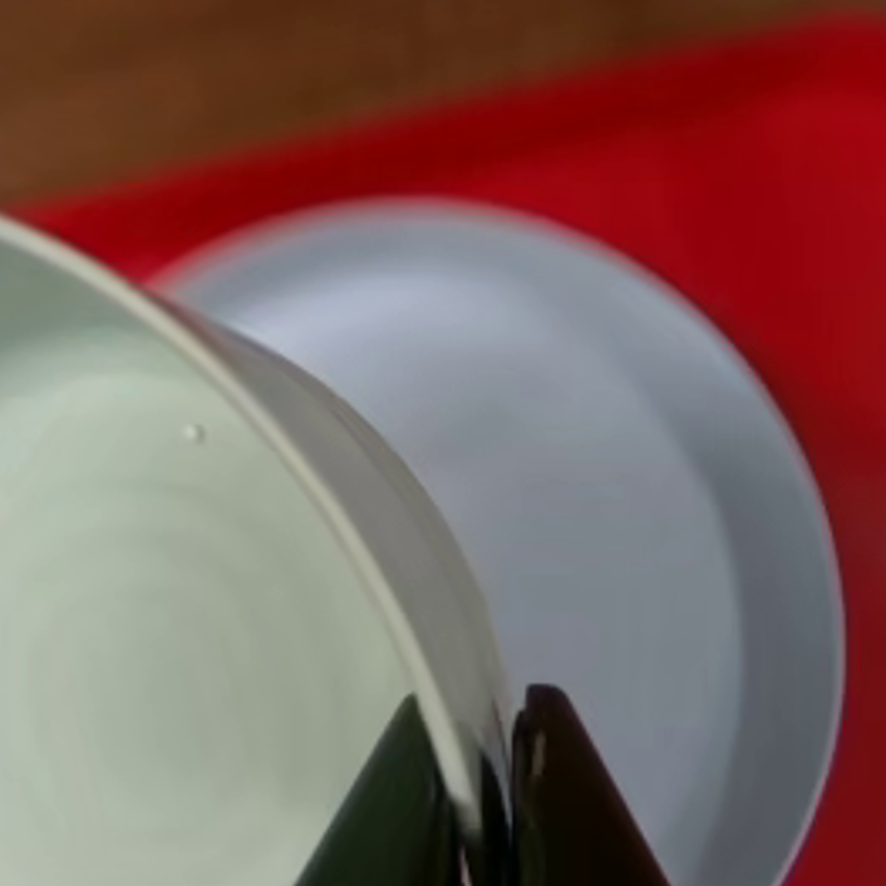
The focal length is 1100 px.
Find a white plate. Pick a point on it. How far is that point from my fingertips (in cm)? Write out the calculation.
Where the fingertips would meet: pixel (483, 746), depth ≈ 9.5 cm
White plate: pixel (577, 419), depth ≈ 25.8 cm
Ahead = object depth − fingertip depth = 25.8 − 9.5 = 16.3 cm
Right of the fingertips ≈ 2.1 cm
Down from the fingertips ≈ -2.0 cm
Total distance = √(ahead² + right² + down²) = √(16.3² + 2.1² + (-2.0)²) = 16.6 cm
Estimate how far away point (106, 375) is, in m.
0.12
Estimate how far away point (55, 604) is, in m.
0.12
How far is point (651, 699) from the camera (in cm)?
24.3
